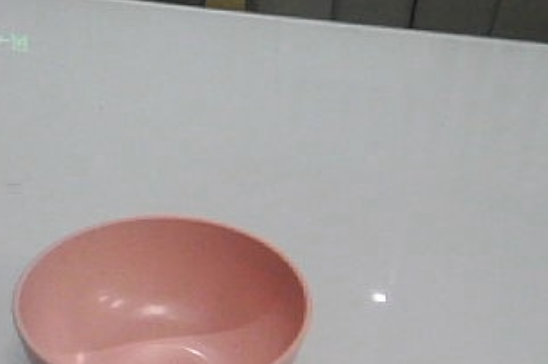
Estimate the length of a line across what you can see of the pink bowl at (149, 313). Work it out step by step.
Actual size ≈ 12.9 cm
Edge pixels: (14, 319), (305, 323)
Size in the image = √((305 − 14)² + (323 − 319)²) = 291 px
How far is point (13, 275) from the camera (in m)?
0.506
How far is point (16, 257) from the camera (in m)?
0.521
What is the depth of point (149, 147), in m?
0.650
